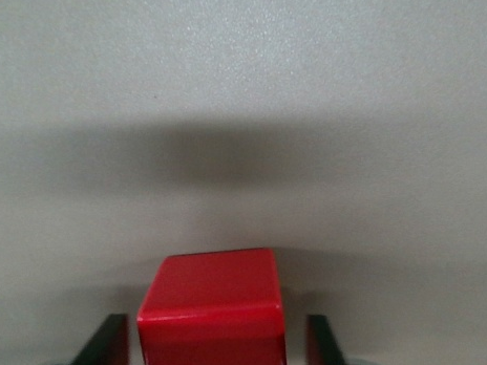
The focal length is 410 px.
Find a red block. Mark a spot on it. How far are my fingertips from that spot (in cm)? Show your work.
Where the fingertips would meet: pixel (217, 332), depth ~ 16.4 cm
Red block: pixel (210, 320), depth ~ 12.5 cm
Forward = object depth - fingertip depth = 12.5 - 16.4 = -3.9 cm
Right of the fingertips ~ 0.0 cm
Down from the fingertips ~ -1.8 cm
Distance = sqrt(forward**2 + right**2 + down**2) = sqrt((-3.9)**2 + 0.0**2 + (-1.8)**2) = 4.3 cm
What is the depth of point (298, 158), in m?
0.162
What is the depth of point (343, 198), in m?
0.166
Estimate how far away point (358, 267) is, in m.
0.173
